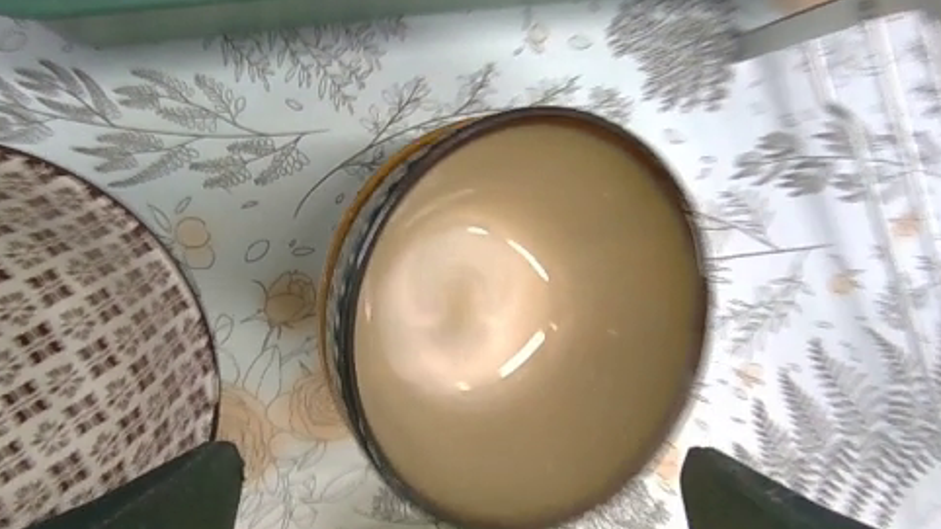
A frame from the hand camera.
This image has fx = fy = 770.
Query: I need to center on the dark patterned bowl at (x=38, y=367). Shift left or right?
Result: Left
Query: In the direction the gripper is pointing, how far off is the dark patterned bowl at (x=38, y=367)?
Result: 5.8 centimetres
